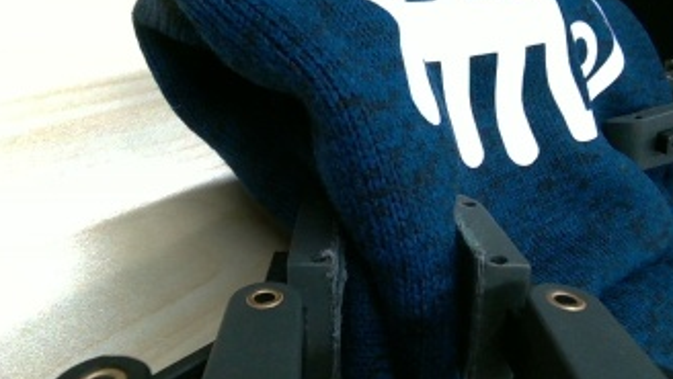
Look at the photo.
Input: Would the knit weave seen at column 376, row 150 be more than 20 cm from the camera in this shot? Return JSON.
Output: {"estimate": false}
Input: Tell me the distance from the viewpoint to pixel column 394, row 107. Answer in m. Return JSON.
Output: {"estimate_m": 0.08}
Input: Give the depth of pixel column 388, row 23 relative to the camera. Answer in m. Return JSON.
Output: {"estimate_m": 0.09}
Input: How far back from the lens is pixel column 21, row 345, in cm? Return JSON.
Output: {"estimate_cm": 10}
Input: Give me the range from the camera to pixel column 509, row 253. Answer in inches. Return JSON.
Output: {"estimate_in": 3}
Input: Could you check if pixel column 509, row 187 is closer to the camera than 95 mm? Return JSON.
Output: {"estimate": false}
